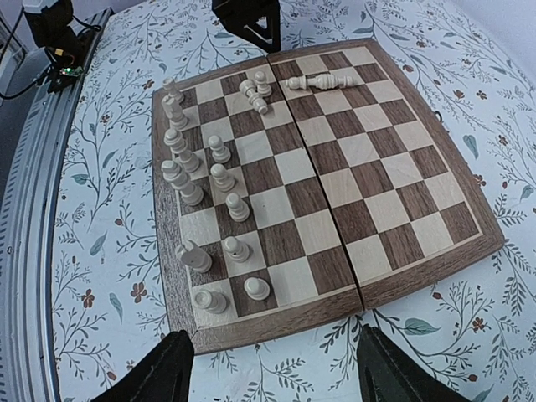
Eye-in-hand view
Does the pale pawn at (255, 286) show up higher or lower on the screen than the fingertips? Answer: In the 2D image, the pale pawn at (255, 286) appears higher than the fingertips.
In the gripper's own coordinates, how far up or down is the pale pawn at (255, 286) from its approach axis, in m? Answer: Move the gripper 0.040 meters down.
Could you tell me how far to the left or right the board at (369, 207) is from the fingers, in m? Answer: Approximately 0.079 meters to the right.
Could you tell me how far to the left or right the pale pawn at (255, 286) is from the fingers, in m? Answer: Approximately 0.010 meters to the left.
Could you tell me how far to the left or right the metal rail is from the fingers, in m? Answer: Approximately 0.339 meters to the left.
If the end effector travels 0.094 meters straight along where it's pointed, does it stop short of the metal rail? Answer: yes
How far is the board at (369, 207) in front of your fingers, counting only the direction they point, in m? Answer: That'd be 0.130 meters.
